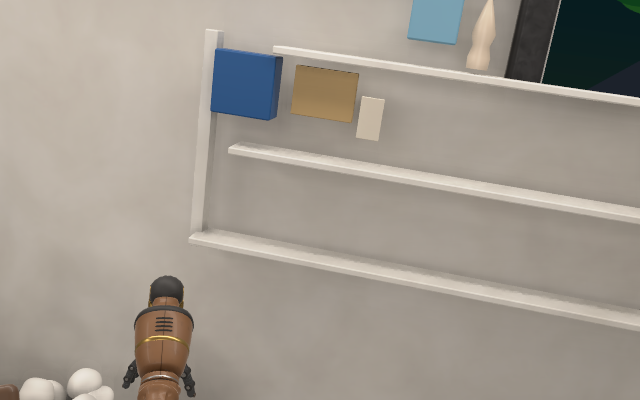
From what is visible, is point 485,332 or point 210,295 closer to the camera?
point 485,332

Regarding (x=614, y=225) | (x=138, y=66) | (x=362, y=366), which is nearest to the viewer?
(x=614, y=225)

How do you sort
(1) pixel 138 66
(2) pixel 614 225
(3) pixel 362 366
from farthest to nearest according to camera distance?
(3) pixel 362 366
(1) pixel 138 66
(2) pixel 614 225

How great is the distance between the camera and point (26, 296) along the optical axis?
2.134m

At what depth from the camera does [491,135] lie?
1694mm

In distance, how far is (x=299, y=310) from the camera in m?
1.949

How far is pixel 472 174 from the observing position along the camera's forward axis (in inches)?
68.21

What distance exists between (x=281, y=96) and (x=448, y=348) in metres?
0.982

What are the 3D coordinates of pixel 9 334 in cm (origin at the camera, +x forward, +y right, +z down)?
(219.2, -118.9, 51.5)

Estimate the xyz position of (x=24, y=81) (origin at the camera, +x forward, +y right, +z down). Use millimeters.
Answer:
(1917, -990, -397)

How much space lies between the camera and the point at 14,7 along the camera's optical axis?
6.095 ft

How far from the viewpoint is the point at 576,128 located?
5.406 feet

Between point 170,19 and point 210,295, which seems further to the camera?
point 210,295

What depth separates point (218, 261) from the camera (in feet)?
6.421

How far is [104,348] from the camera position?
6.990 ft

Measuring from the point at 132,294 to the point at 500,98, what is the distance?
140.8cm

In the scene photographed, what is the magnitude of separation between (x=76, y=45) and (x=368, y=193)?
3.469 ft

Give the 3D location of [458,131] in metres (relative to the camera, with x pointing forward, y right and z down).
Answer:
(1.708, 0.413, -0.204)

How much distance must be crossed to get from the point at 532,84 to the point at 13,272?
1.887 metres

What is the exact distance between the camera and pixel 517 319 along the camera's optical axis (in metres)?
1.821

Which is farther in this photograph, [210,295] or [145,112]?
[210,295]

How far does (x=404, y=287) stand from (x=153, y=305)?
2.950 feet

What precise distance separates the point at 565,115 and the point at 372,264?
707 millimetres
